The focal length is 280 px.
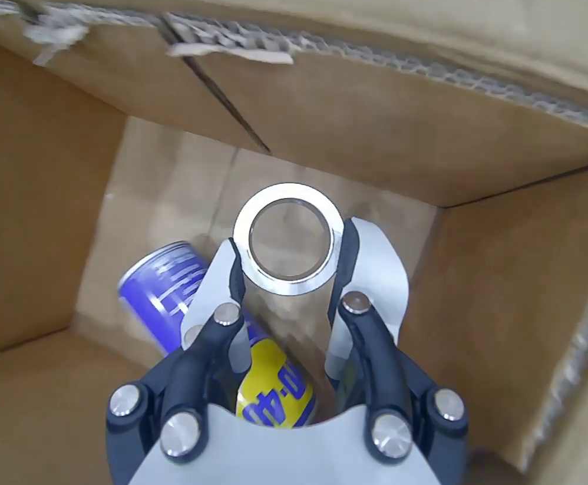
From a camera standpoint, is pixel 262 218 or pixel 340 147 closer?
pixel 340 147

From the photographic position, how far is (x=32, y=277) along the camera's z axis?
0.768 feet

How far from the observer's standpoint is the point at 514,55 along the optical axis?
60 mm

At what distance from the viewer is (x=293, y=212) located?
0.807ft

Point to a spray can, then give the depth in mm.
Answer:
(161, 283), 200 mm

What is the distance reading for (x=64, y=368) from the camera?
0.244 meters

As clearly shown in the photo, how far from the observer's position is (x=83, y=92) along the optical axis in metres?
0.210

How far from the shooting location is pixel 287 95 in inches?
4.51

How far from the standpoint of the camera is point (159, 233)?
27.1cm

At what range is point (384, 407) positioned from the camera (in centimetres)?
6.7

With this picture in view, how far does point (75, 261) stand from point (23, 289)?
0.155 feet

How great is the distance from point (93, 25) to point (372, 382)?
155 mm

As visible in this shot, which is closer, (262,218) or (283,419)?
(283,419)

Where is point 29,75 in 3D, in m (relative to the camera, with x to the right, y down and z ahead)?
(-0.172, -0.107, 0.172)

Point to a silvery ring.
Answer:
[292, 247]

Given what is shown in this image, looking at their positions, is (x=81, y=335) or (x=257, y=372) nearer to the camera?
(x=257, y=372)

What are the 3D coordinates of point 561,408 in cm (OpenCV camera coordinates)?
(7.5, 4.7, 7.6)

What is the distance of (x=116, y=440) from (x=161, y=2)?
119mm

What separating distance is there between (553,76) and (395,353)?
0.257ft
